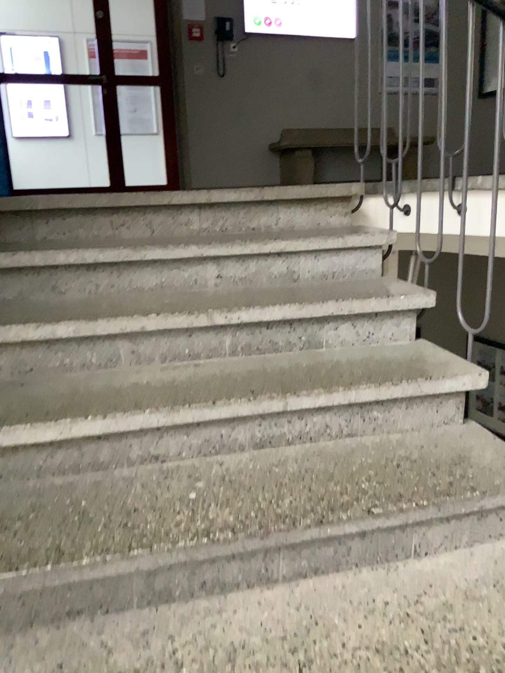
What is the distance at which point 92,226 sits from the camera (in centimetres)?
204

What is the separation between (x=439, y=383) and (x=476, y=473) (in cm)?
25

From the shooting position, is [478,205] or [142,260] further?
[142,260]

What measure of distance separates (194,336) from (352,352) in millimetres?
478

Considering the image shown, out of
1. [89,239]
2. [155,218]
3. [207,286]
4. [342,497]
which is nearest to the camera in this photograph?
[342,497]

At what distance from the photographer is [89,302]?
1778 mm

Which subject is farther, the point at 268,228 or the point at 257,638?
the point at 268,228

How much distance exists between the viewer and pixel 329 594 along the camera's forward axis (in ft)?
3.85

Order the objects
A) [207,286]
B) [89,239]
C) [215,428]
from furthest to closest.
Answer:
[89,239] → [207,286] → [215,428]

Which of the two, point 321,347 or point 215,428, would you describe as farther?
point 321,347

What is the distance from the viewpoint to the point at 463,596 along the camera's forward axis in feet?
3.80

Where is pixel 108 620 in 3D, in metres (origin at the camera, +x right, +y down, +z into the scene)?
(-0.29, 0.58, 1.12)

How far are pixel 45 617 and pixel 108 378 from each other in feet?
2.09

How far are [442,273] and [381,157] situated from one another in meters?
0.62

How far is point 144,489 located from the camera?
4.27 ft

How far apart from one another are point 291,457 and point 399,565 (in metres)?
0.35

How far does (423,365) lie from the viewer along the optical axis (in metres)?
1.57

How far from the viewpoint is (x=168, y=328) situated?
1.60 m

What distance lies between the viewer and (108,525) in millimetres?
1150

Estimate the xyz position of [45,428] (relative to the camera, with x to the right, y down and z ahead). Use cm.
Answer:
(-48, 23, 129)

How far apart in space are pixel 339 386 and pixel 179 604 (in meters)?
0.64

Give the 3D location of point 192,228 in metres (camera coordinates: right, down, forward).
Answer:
(-0.22, -0.38, 2.12)

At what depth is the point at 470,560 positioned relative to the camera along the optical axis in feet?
4.14
